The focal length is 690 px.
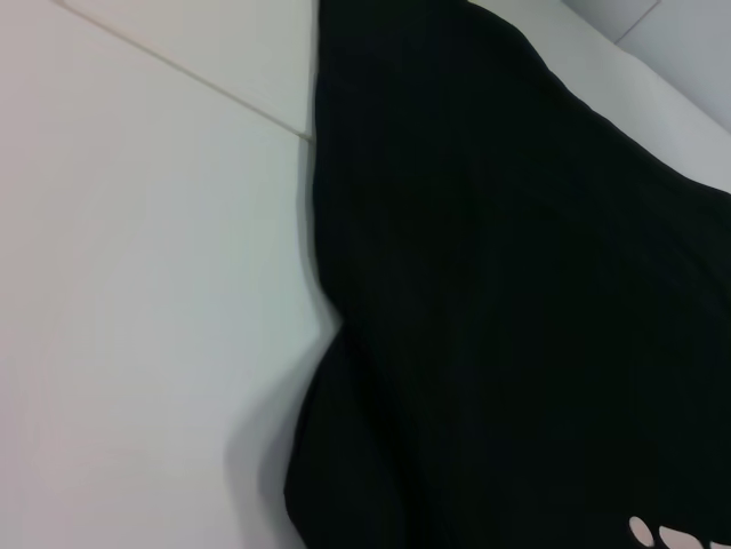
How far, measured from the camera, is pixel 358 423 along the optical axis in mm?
243

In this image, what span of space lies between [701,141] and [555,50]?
29.0cm

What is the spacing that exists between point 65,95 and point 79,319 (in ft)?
0.316

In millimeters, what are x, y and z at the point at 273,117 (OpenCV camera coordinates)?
(-40, -76, 328)

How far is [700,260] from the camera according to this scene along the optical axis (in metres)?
0.581

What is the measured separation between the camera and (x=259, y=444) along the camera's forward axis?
0.215m

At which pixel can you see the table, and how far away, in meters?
(137, 286), 0.222 meters

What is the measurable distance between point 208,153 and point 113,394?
12.1 centimetres

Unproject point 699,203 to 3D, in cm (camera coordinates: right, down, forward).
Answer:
(32.8, -7.3, 67.5)

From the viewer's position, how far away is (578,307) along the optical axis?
39.7 centimetres

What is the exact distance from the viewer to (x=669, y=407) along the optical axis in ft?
1.288

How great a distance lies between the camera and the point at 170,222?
0.248 metres

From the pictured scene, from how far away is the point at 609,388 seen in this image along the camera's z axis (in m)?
0.364

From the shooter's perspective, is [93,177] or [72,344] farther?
[93,177]

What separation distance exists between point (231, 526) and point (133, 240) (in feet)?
0.323

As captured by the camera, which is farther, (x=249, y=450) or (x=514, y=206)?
(x=514, y=206)

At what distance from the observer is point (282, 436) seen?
22.2cm

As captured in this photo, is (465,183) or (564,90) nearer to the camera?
(465,183)
